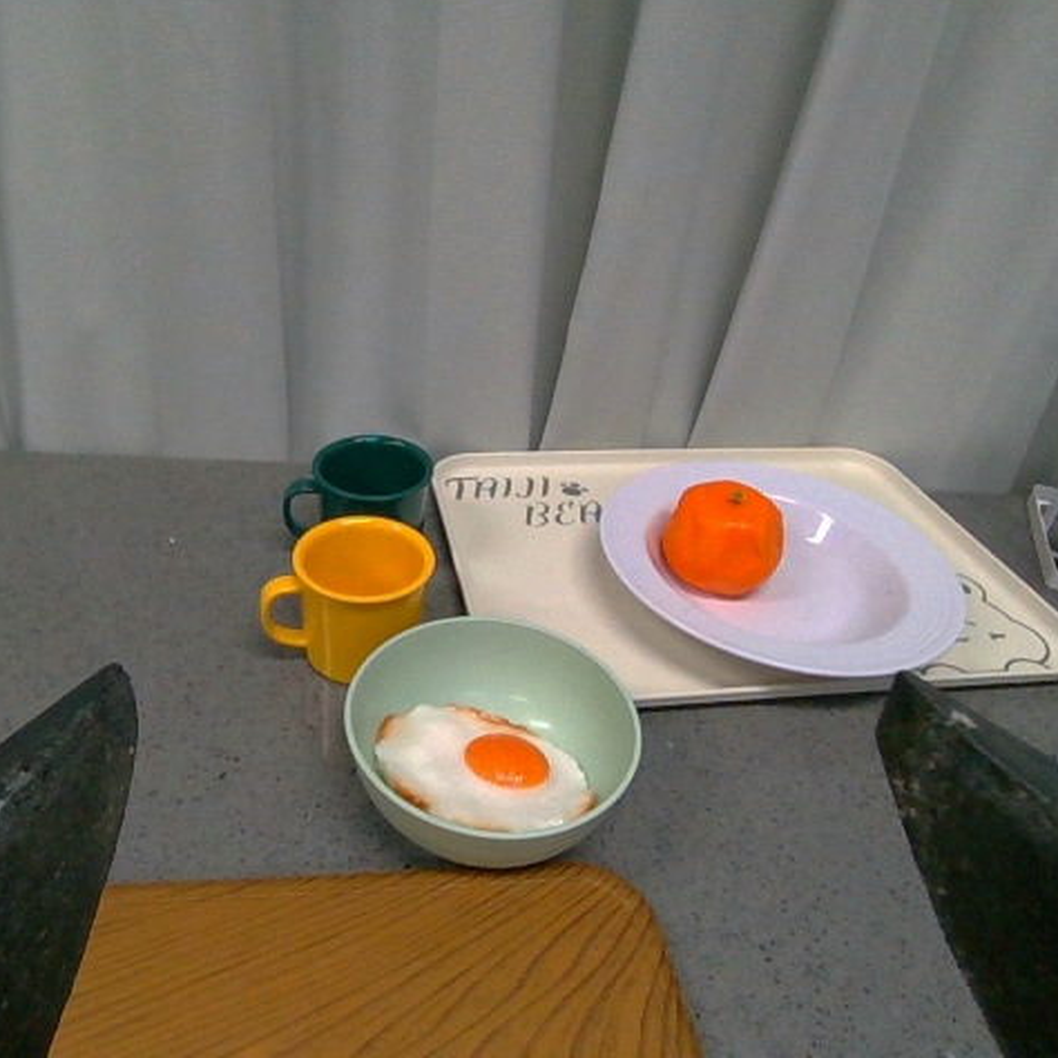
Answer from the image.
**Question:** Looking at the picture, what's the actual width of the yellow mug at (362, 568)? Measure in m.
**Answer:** To grasp the yellow mug at (362, 568), the gripper must open about 0.074 meters.

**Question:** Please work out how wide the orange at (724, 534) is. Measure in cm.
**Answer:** The orange at (724, 534) is roughly 6.9 centimeters across.

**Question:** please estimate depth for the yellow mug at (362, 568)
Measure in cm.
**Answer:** The camera sees the yellow mug at (362, 568) at a depth of 51.1 centimeters.

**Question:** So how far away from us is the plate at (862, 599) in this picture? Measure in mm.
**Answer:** From the lens, the plate at (862, 599) is about 584 millimeters away.

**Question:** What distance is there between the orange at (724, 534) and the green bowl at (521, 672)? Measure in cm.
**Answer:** The vector from the orange at (724, 534) to the green bowl at (521, 672) has a length of 17.2 centimeters.

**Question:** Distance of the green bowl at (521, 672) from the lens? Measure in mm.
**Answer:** Measured from the camera, the green bowl at (521, 672) is 459 millimeters away.

